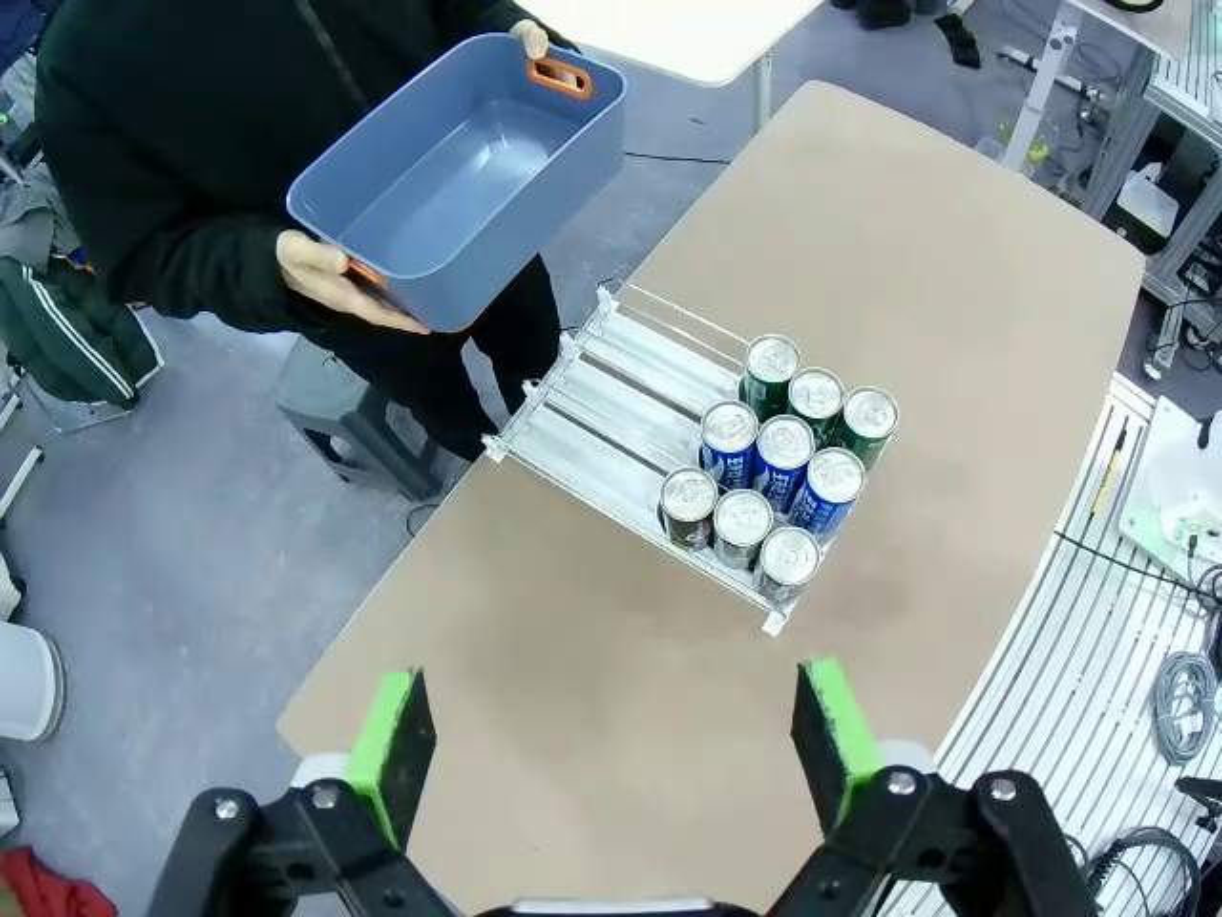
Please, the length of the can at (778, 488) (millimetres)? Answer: ~79 mm
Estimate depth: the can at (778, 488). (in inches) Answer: ~24.1 in
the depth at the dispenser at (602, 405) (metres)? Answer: ~0.780 m
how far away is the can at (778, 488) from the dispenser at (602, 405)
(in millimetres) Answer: ~249 mm
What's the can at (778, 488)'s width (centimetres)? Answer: ~4.2 cm
